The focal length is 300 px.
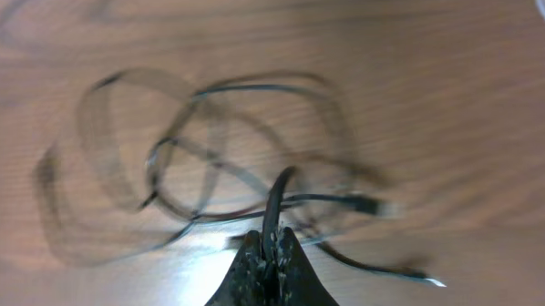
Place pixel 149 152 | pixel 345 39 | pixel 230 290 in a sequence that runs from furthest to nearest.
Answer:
pixel 149 152 > pixel 345 39 > pixel 230 290

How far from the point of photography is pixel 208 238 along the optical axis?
0.28 metres

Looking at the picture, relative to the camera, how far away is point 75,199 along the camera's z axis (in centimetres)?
29.4

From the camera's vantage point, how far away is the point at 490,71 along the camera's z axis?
10.04 inches

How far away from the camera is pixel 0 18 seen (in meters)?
0.29

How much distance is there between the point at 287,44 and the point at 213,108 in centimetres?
9.0

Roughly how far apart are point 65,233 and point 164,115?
0.17 metres

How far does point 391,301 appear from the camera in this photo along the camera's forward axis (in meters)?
0.27

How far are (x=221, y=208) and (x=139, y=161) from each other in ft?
0.30

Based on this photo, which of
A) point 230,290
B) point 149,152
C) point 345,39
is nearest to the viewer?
point 230,290

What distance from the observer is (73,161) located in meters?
0.29

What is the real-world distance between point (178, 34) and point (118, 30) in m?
0.06

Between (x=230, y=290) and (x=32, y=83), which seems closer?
(x=230, y=290)

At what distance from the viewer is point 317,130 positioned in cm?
27.0

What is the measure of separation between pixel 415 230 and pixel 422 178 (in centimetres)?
4.8

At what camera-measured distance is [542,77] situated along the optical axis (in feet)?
0.83

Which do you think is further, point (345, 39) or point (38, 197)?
point (38, 197)

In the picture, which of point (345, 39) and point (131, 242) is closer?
point (345, 39)

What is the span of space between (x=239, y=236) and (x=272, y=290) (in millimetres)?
223

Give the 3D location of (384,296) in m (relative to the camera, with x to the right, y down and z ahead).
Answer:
(0.103, 0.132, 0.274)

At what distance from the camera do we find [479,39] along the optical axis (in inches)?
10.01

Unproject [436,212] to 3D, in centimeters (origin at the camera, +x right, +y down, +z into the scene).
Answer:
(14.5, 5.3, 26.6)

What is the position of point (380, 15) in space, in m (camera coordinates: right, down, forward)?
(0.094, -0.120, 0.259)
